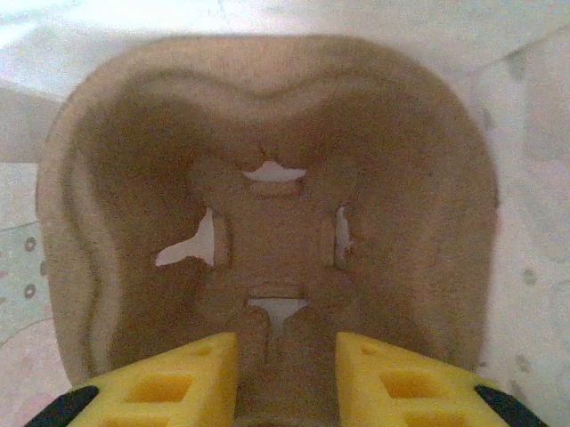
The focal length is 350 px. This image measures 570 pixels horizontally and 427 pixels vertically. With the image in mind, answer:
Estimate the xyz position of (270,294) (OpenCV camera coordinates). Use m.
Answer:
(-0.005, 0.028, 0.129)

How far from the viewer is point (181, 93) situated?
83 millimetres

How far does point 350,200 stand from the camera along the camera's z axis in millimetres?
123

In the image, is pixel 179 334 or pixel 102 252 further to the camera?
pixel 179 334

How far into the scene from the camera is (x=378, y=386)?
64 mm

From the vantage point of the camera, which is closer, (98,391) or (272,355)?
(98,391)

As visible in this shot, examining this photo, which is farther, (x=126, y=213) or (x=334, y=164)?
(x=334, y=164)

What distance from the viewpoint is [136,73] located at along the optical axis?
79 mm

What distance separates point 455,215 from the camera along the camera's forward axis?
0.081 metres

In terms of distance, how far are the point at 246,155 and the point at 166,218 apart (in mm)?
31

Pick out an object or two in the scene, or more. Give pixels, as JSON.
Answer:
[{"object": "brown cardboard cup carrier", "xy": [267, 133]}]

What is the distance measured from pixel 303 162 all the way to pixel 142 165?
0.162ft

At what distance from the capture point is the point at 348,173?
0.396 feet

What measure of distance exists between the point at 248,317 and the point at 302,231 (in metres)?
0.036

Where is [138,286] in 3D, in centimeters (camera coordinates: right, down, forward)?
(-4.0, 1.9, 9.5)

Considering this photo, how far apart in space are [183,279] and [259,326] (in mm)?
30

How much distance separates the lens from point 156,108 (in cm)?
8.7

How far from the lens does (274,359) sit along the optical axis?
0.356ft
